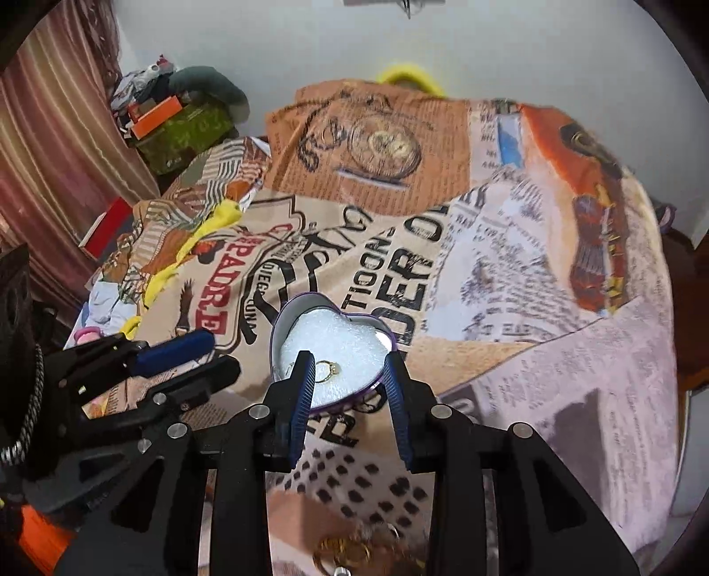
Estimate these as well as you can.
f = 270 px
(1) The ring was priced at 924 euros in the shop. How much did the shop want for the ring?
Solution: The shop's price for the ring was 924 euros.
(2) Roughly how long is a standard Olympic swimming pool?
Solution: A standard Olympic swimming pool is 50 metres long.
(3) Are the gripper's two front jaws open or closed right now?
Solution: They are open.
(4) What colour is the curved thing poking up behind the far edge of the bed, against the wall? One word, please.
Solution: Yellow
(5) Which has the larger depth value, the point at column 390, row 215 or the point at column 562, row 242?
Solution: the point at column 390, row 215
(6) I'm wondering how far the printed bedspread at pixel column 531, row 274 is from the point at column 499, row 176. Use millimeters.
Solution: 172 millimeters
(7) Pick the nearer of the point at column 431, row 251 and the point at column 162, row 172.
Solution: the point at column 431, row 251
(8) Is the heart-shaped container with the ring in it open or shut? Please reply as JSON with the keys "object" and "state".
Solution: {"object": "heart-shaped container", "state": "open"}
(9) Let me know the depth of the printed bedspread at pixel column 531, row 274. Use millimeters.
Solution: 227 millimeters
